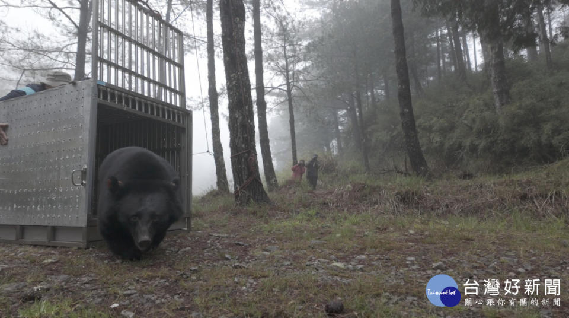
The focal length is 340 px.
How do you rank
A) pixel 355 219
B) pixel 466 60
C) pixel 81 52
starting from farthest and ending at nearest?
pixel 466 60
pixel 81 52
pixel 355 219

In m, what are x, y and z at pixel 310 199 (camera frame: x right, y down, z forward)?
(0.60, 0.94, 8.02)

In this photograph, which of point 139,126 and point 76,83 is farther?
point 139,126

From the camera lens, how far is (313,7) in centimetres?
2569

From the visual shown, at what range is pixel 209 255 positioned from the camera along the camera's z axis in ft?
12.5

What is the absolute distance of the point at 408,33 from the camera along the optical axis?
19125mm

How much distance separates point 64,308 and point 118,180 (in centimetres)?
175

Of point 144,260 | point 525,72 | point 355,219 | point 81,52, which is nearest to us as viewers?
point 144,260

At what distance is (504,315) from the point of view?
2133 millimetres

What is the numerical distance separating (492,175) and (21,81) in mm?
16801

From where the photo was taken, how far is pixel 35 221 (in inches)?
173

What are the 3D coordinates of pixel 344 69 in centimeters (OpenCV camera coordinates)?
(360, -543, 2070)

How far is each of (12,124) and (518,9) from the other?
9.95 meters

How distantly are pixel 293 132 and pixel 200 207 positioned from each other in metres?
9.53

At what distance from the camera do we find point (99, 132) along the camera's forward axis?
6.23m

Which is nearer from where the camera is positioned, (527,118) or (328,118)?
(527,118)

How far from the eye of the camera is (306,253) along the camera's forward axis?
148 inches

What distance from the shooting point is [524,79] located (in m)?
13.0

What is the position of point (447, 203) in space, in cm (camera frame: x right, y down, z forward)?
(311, 84, 652)

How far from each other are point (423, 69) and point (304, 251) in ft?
66.4

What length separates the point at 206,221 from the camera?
20.1 ft

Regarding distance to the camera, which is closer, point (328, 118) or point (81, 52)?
point (81, 52)

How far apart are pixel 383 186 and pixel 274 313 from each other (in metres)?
6.23
